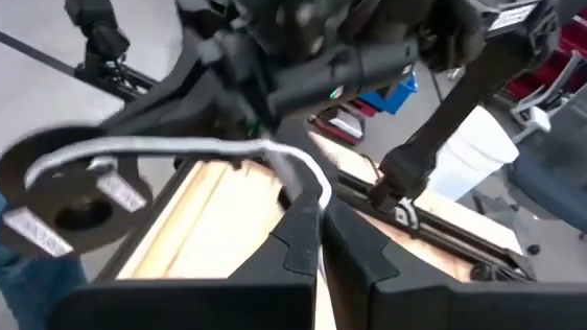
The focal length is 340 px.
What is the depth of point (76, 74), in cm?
61.6
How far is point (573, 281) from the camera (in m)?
2.136
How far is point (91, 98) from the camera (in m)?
1.615
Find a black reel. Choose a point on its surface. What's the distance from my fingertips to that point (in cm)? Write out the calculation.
Where the fingertips would meet: at (320, 207), depth ≈ 10.9 cm
Black reel: at (85, 201), depth ≈ 16.3 cm
Forward = object depth - fingertip depth = 16.3 - 10.9 = 5.4 cm
Right of the fingertips ≈ -10.9 cm
Down from the fingertips ≈ 0.6 cm
Straight-line distance = √(forward² + right² + down²) = √(5.4² + (-10.9)² + 0.6²) = 12.2 cm
